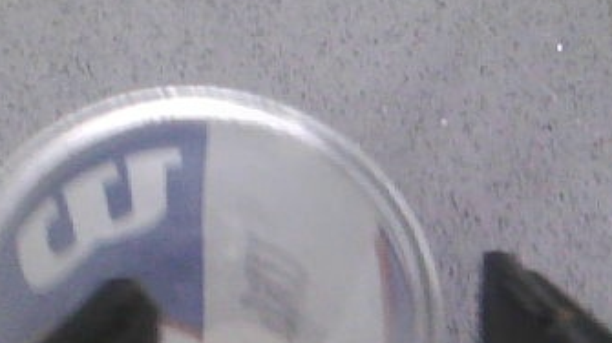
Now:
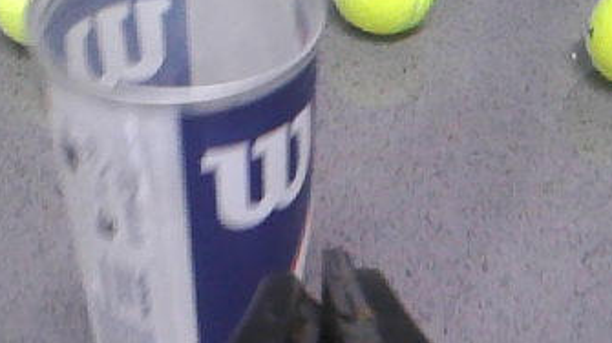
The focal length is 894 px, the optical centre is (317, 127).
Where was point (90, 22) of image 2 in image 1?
moved
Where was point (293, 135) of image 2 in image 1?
moved
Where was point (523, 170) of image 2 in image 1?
[569, 123]
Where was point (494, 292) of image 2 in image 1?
hidden
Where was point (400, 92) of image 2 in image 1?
out of view
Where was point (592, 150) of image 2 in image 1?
out of view
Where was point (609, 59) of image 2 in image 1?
out of view
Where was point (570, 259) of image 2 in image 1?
out of view
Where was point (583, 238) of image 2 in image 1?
out of view
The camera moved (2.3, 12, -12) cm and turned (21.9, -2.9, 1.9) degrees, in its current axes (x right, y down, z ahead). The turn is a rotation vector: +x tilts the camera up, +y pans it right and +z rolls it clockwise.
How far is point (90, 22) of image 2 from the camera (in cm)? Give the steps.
Same point in image 1: it moved, so can't triangulate
Depth by eye: about 25.6 cm
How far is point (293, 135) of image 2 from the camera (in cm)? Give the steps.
Same point in image 1: it moved, so can't triangulate
Depth by eye: about 22.8 cm
